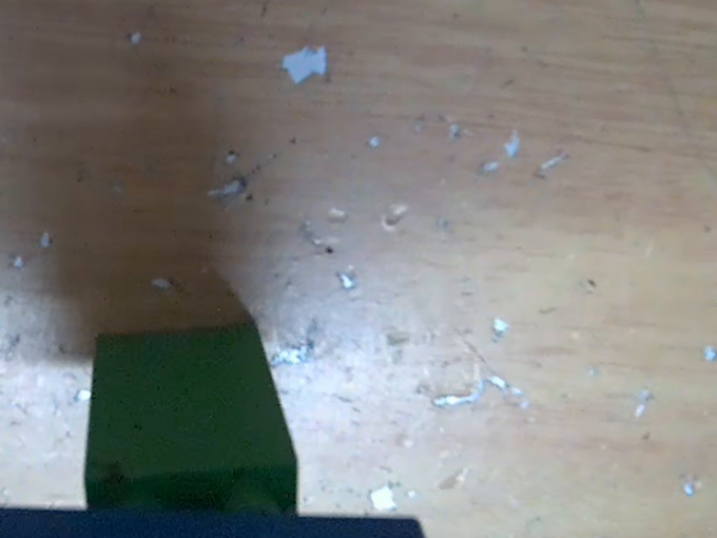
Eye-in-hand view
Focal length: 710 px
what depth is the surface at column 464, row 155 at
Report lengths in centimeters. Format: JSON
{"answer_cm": 13.4}

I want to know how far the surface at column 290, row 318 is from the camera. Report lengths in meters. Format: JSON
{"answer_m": 0.138}

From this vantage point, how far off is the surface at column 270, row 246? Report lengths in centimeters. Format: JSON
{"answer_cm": 13.0}

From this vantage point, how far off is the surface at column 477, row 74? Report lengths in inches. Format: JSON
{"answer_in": 5.1}

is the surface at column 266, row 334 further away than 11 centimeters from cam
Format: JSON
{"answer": true}

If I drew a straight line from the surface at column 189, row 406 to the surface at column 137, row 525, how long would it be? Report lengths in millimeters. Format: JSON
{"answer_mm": 26}

